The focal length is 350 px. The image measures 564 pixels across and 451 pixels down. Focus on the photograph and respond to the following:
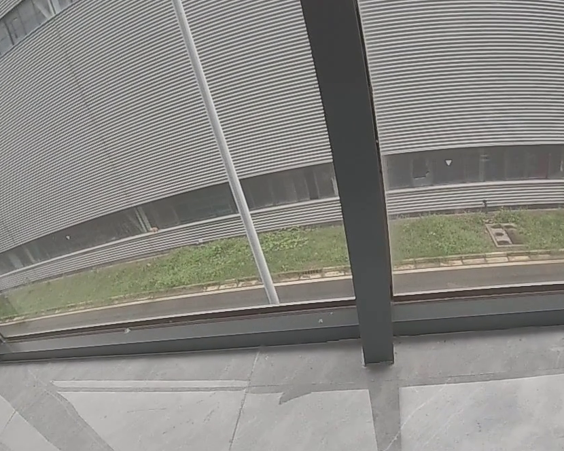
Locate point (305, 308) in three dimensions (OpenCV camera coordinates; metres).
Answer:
(0.056, 0.199, 0.839)

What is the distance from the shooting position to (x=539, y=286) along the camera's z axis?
0.678 m

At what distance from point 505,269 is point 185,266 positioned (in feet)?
2.440

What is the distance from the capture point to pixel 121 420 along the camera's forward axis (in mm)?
709

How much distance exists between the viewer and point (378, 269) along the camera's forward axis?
58.4cm

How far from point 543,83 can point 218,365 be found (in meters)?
0.891

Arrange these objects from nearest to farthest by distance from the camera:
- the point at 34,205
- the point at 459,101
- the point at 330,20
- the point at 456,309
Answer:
the point at 330,20 → the point at 459,101 → the point at 456,309 → the point at 34,205

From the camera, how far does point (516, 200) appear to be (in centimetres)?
62.2

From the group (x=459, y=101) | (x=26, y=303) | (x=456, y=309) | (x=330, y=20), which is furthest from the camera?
(x=26, y=303)

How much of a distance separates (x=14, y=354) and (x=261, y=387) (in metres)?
1.025

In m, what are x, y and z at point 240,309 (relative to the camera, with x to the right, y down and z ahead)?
(-0.108, 0.212, 0.891)

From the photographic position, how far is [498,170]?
0.608m

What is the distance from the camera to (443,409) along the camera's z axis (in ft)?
1.750

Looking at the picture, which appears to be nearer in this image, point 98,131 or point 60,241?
point 98,131

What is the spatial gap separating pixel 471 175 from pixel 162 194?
622 mm

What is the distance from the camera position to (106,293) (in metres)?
0.945

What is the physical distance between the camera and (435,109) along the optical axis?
22.94 inches

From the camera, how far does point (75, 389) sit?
2.795 ft

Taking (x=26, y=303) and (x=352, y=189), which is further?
(x=26, y=303)

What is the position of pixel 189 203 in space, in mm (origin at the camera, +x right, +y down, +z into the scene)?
(-197, -52, 768)

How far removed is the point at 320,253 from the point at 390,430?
0.398 m

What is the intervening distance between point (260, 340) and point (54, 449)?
60.5 cm

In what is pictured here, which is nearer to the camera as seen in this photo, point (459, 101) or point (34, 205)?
point (459, 101)
